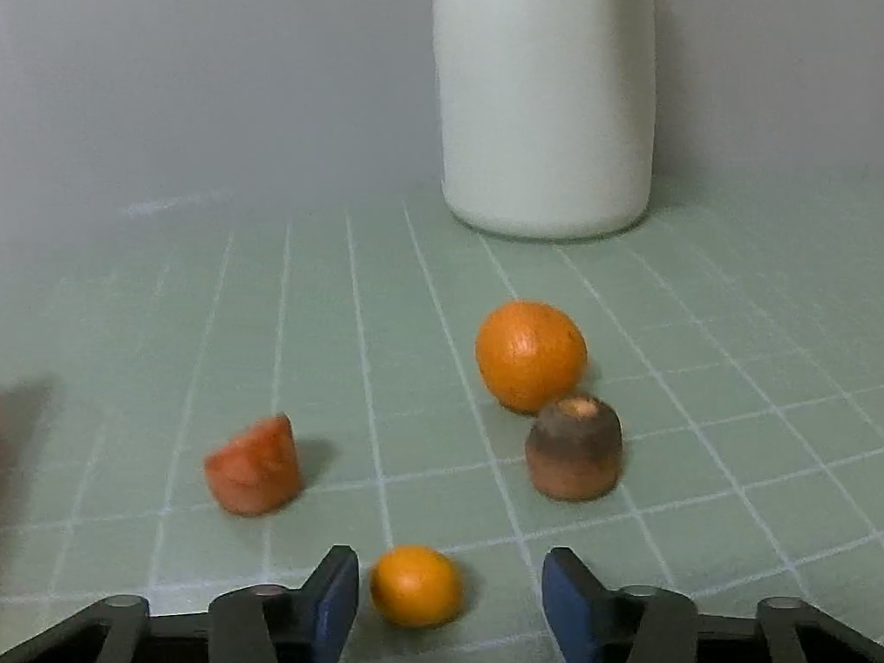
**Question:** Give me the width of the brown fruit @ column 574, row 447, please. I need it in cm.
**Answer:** 2.9 cm

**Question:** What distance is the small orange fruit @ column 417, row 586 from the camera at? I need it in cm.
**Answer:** 15.0 cm

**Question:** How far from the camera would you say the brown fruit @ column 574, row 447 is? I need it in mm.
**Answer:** 181 mm

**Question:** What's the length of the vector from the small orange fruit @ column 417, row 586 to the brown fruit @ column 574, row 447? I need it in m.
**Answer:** 0.061 m

